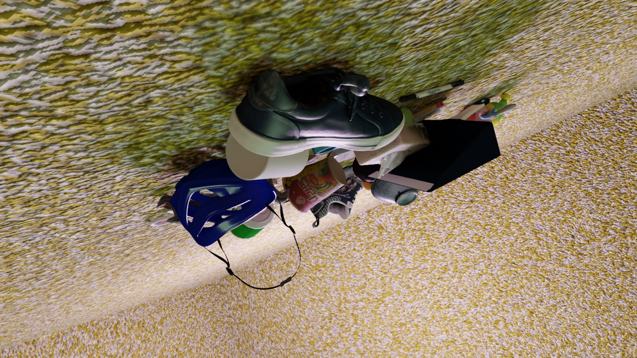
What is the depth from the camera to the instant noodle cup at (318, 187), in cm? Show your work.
Opposite edges: (288, 199), (343, 169)
Real size across the line of sight ≈ 13.4 cm
Apparent size = √((343 - 288)² + (199 - 169)²) = 63 px
Focal length ≈ 460 px
Depth = focal length · real size / apparent size = 460 · 13.4 / 63 = 97.8 cm
